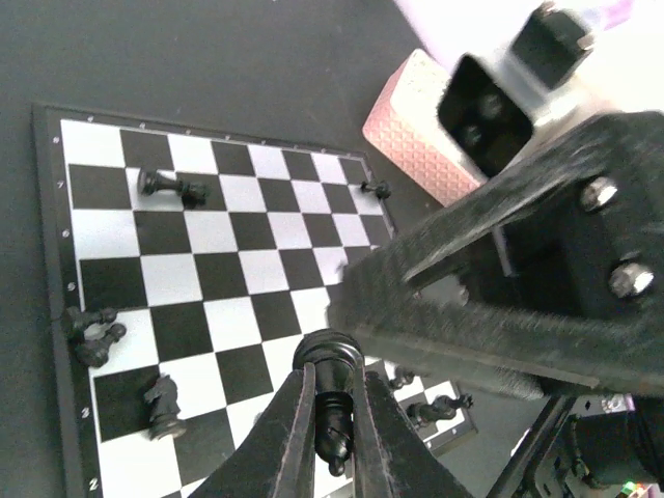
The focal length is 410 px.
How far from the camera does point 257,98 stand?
385 millimetres

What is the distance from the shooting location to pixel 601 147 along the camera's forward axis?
9.7 centimetres

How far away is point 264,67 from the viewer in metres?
0.412

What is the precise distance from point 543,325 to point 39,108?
0.964 ft

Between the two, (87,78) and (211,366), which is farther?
(87,78)

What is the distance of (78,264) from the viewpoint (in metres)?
0.219

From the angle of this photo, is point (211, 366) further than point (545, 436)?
No

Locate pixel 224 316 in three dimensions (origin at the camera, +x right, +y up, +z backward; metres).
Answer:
(-0.068, -0.040, -0.252)

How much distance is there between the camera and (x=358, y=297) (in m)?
0.098

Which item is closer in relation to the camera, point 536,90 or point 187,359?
point 536,90

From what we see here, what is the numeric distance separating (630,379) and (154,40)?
395 millimetres

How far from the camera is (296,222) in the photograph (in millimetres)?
320

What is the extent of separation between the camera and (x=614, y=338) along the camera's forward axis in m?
0.084

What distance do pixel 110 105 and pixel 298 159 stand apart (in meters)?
0.148

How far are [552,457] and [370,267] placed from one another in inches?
15.29

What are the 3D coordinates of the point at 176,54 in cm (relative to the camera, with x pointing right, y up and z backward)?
(-13.7, 17.2, -35.1)

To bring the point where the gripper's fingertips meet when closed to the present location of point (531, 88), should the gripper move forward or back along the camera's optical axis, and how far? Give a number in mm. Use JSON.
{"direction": "forward", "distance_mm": 46}

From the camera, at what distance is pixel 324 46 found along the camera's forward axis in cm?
49.9

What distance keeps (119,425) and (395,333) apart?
0.170 m

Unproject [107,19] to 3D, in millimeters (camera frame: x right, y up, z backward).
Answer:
(-183, 188, -325)

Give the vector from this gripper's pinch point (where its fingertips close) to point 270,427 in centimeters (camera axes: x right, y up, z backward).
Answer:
(-1.1, 0.4, 3.0)

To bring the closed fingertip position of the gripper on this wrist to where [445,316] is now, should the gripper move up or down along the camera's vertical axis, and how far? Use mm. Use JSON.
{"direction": "up", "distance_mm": 18}

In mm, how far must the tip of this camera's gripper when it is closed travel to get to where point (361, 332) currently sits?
15

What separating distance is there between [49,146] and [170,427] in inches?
7.00

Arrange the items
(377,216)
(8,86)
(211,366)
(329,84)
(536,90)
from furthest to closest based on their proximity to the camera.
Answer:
(329,84)
(377,216)
(8,86)
(211,366)
(536,90)

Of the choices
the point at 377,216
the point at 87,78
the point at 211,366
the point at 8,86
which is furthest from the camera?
the point at 377,216

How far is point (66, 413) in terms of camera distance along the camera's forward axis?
18.8 centimetres
